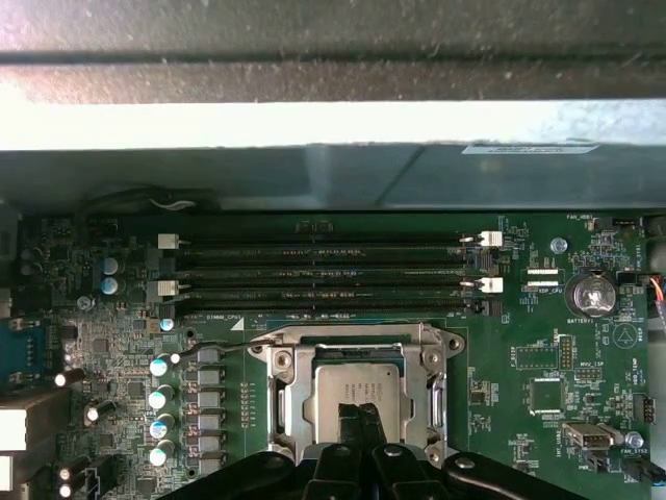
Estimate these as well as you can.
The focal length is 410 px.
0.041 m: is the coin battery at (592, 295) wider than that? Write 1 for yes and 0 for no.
0
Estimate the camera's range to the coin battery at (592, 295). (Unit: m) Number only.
0.193
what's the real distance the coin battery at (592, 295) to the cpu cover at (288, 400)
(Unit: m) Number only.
0.151
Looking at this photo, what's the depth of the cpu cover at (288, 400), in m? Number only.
0.188
